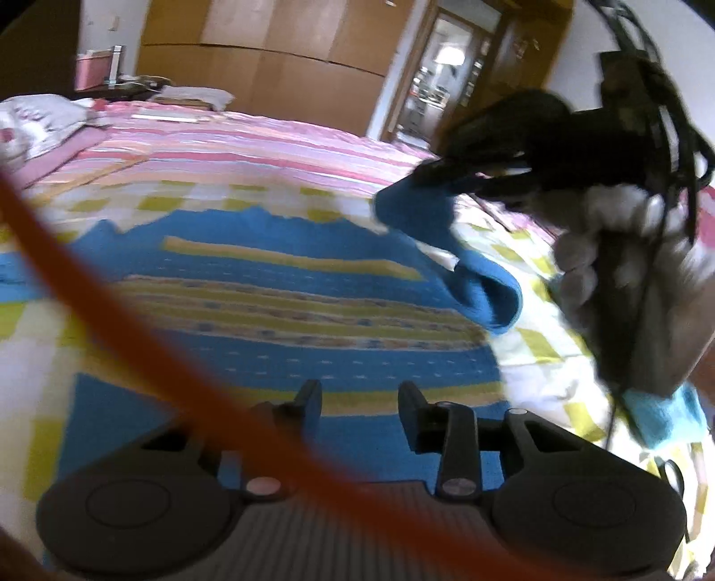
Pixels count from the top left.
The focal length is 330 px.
how far away is the bed seen at x=250, y=134 from the camera in this shot
Answer in inches.

29.4 in.

Say the depth of the blue sweater seen at x=268, y=313. Answer in inches.

10.2 in.

what depth is pixel x=596, y=334 at
Answer in inches.

5.2 in.

Is pixel x=474, y=322 more than 6 in from where the picture was taken?

Yep.

Please tell me the depth of pixel x=216, y=294 as seen from the camera. Answer in inches.

10.1 in.

Estimate the distance that separates the blue sweater seen at x=268, y=313 and the bed seen at x=250, y=134. Answer in inches.

27.6 in.

